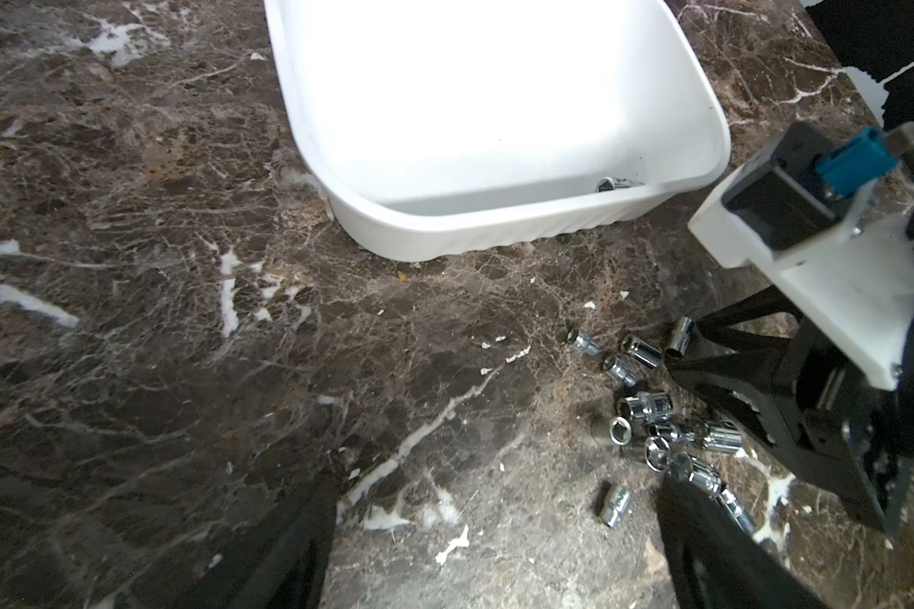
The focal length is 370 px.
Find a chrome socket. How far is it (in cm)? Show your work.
Location: (613, 367)
Edges: (604, 359), (637, 383)
Size in the image = √((637 − 604)² + (383 − 359)²) = 41 px
Physical size ≈ 2.4 cm
Distance = focal length × physical size / size in the image = 370 × 2.4 / 41 = 21.7 cm
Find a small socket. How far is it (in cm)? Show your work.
Location: (680, 336)
Edges: (673, 358), (687, 317)
Size in the image = √((687 − 673)² + (358 − 317)²) = 43 px
Physical size ≈ 2.7 cm
Distance = focal length × physical size / size in the image = 370 × 2.7 / 43 = 23.2 cm
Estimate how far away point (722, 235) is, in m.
0.148
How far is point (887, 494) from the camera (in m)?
0.146
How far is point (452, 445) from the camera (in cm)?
18.5
